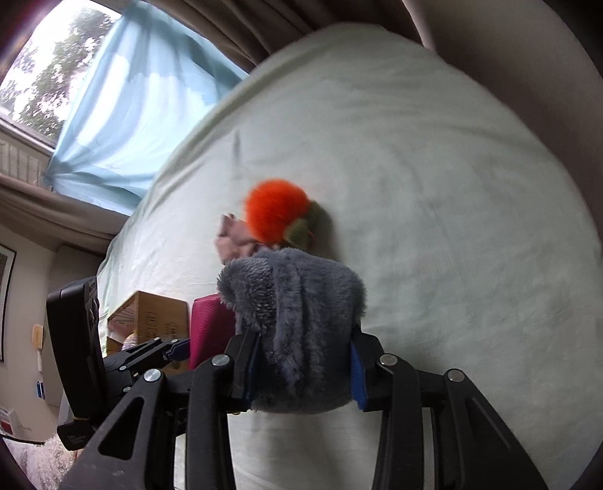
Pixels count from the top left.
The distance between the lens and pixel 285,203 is 0.21 m.
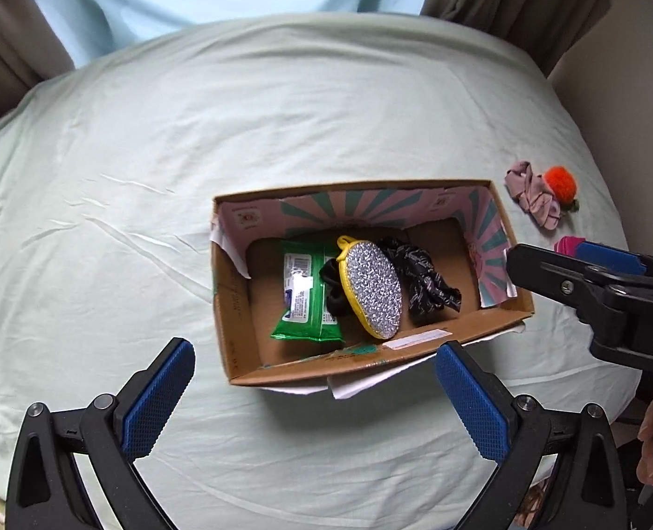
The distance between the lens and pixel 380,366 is 0.22 m.
